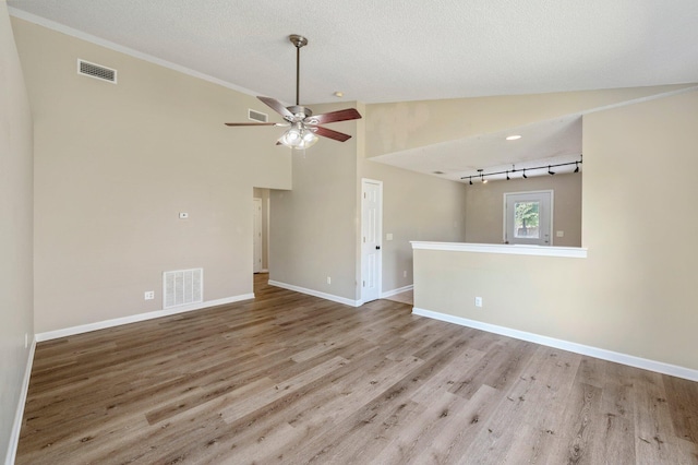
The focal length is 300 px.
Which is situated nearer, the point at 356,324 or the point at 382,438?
the point at 382,438

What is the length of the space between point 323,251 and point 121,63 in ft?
12.7

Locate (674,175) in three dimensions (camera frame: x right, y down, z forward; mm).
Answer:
(2972, -523, 2752)

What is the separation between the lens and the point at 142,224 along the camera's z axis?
4.15 metres

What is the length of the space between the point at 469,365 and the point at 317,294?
3187 mm

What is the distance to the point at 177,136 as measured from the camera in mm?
4422

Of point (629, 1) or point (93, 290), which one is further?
point (93, 290)

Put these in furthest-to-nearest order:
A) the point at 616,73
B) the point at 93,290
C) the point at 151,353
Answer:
1. the point at 93,290
2. the point at 151,353
3. the point at 616,73

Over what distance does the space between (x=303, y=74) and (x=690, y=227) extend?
4.24 metres

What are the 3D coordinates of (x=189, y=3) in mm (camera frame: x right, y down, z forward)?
(-1368, -1957, 2582)

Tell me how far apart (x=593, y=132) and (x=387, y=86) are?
2328 mm

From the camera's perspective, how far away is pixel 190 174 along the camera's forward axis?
4.58 metres

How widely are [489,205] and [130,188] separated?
7.61m

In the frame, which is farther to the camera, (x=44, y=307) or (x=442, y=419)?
(x=44, y=307)

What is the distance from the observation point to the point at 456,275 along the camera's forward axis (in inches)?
166

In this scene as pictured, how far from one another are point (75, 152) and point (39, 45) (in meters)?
1.17

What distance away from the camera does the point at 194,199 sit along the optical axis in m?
4.64

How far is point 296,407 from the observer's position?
89.5 inches

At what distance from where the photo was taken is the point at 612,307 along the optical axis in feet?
10.1

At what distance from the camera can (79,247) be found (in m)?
3.66

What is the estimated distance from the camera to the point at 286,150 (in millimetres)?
5746

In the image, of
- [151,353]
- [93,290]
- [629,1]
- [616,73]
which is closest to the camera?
[629,1]

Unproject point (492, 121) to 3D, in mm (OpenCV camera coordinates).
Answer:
(1751, -1351, 3680)
